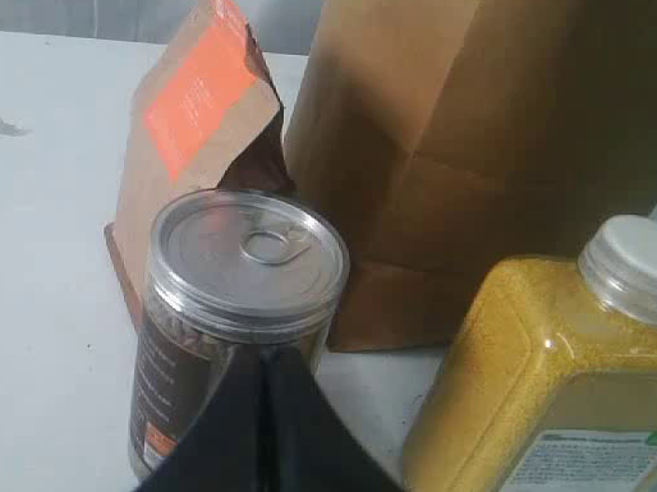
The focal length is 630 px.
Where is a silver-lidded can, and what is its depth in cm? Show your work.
Location: (247, 271)
Opposite edges: (142, 329), (320, 348)
Apparent size = sqrt((320 - 142)^2 + (348 - 329)^2) = 179 px
Physical size: about 6.4 cm
Distance = focal length * physical size / apparent size = 630 * 6.4 / 179 = 22.5 cm
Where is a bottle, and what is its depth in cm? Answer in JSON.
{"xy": [536, 444], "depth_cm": 22.3}
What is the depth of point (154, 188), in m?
0.314
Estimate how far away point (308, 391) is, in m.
0.096
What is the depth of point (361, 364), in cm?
34.7
